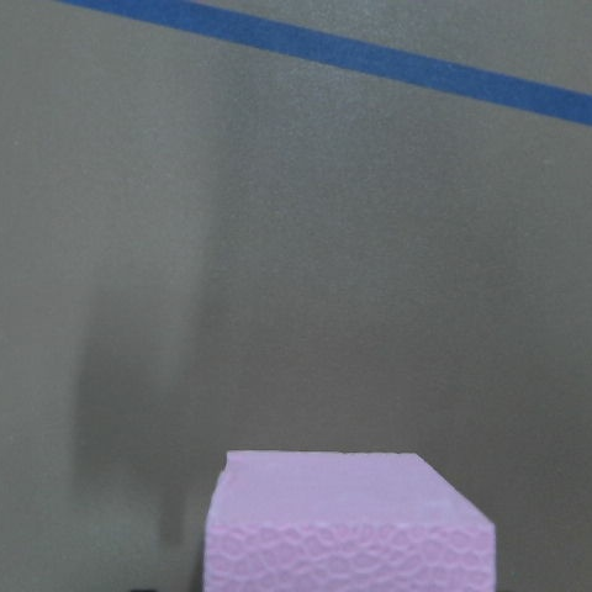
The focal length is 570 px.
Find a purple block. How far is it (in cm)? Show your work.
Location: (300, 521)
Opposite edges: (207, 521), (489, 521)
Apparent size = 489 - 207 = 282 px
Physical size: about 6.0 cm
Distance = focal length * physical size / apparent size = 570 * 6.0 / 282 = 12.1 cm
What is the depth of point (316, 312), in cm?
18.4
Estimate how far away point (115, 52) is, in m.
0.186
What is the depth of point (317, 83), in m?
0.187
